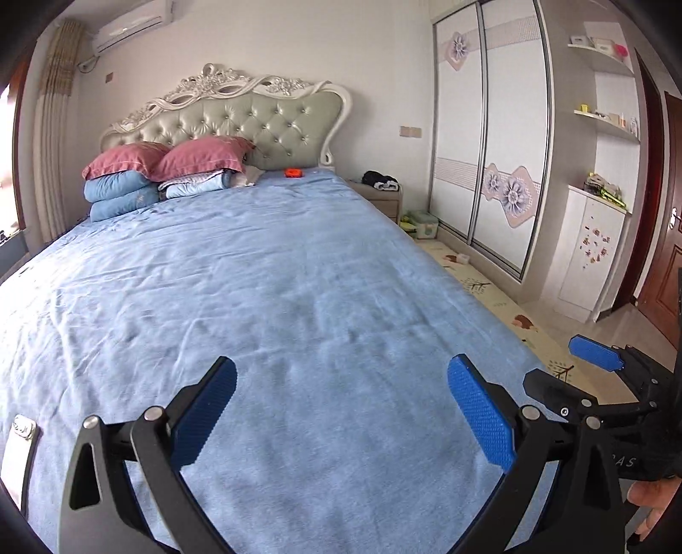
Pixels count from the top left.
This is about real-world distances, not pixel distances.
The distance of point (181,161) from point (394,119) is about 1.6 metres.
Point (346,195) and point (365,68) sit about 1.4 metres from each other.
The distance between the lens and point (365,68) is 1.5 metres.
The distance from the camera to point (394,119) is 1.8 metres.
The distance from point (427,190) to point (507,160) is 1.0 metres.
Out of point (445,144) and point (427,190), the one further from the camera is point (427,190).
